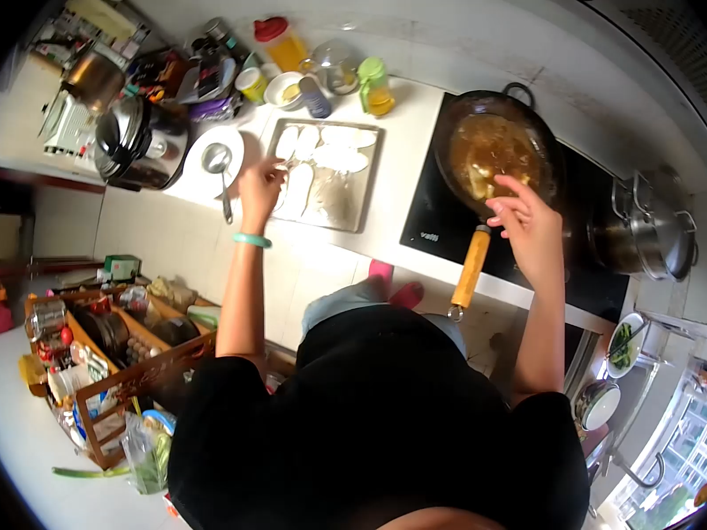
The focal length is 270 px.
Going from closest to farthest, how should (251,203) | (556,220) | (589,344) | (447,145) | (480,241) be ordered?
(556,220) < (251,203) < (480,241) < (447,145) < (589,344)

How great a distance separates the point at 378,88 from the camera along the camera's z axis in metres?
0.560

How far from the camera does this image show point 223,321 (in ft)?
1.239

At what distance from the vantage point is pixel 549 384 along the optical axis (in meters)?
0.288

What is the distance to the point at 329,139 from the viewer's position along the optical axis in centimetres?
65.6

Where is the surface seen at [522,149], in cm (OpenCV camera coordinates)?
(39.6, -27.5, 50.8)

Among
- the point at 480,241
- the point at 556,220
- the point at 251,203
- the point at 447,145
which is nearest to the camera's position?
the point at 556,220

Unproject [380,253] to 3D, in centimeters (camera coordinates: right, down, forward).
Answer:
(6.3, -2.6, 64.0)

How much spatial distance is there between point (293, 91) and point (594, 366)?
1236 mm

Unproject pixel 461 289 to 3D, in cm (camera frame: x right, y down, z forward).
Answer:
(17.8, 4.2, 42.4)

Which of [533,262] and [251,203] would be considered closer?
[533,262]

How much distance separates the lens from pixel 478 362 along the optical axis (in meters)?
1.441

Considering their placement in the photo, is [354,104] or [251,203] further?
[354,104]

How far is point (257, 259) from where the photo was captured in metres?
0.403

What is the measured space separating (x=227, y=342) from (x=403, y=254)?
0.429m

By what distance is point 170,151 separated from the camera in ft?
2.234

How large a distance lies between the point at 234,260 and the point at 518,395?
487 millimetres

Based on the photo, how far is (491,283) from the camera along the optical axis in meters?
0.613

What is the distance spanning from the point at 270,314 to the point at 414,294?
84.2cm

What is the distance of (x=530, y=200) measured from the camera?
0.829 feet

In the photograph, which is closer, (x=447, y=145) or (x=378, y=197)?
(x=447, y=145)

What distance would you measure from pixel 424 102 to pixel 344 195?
1.116ft

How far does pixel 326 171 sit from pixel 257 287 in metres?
0.383
